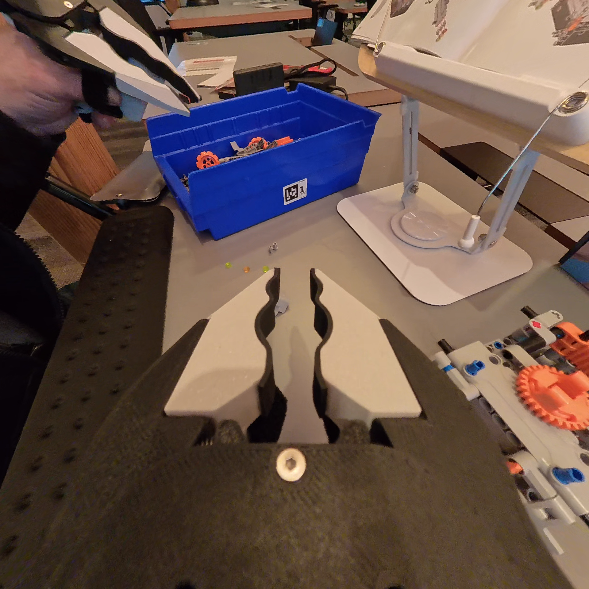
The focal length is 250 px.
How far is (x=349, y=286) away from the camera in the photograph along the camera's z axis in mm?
293

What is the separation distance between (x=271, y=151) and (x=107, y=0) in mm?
203

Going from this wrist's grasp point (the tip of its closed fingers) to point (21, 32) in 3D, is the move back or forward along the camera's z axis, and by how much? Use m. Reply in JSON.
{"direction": "forward", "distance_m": 0.055}

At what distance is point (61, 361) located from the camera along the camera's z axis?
227 millimetres

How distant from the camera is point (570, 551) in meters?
0.15

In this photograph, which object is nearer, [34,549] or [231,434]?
[231,434]

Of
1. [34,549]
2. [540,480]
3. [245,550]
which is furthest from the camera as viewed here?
[34,549]

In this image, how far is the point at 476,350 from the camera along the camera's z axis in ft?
0.46

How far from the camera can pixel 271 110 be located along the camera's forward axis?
0.45 metres

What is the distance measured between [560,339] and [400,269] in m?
0.17

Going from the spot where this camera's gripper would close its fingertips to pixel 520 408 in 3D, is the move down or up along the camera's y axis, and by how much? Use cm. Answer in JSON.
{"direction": "down", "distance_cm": 7.0}

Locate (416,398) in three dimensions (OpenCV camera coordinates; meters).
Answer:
(0.033, 0.028, 0.067)

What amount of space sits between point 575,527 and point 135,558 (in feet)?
0.88

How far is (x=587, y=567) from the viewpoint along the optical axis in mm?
151

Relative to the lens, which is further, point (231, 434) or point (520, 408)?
point (520, 408)

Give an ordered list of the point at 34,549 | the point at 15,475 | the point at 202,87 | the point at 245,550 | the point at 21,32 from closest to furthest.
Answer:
the point at 245,550 → the point at 34,549 → the point at 15,475 → the point at 21,32 → the point at 202,87

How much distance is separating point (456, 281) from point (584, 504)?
0.23 meters

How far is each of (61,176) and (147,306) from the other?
498 millimetres

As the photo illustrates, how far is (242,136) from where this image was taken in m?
0.45

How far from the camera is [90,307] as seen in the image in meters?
0.26

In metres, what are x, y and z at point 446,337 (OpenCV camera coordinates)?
(0.152, 0.043, 0.247)

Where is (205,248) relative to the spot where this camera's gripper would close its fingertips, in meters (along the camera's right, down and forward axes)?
(-0.124, -0.049, 0.192)

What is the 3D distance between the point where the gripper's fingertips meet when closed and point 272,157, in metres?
0.21

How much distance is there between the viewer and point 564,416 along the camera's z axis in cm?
11.2

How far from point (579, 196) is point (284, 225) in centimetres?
45.4

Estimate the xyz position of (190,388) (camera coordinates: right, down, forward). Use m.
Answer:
(-0.029, 0.026, 0.068)
